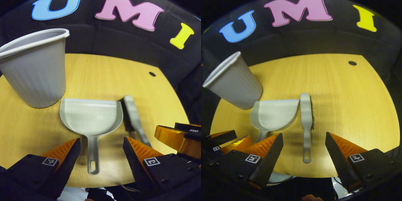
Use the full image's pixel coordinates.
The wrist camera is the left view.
Prompt: What is the depth value of the surface at (157,157)?
[A] 3 cm
[B] 1 cm
[C] 2 cm
[D] 7 cm
Response: [D] 7 cm

Prompt: In this picture, how far from the camera is the surface at (68,147)?
[A] 19 cm
[B] 12 cm
Response: [B] 12 cm

Prompt: How far does the surface at (147,150) lie from the point of view of this shot?
[A] 6 cm
[B] 4 cm
[C] 10 cm
[D] 18 cm
Response: [C] 10 cm

Prompt: Distance of the surface at (156,122) from camera < 70 cm?
[A] Yes
[B] No
Response: [A] Yes

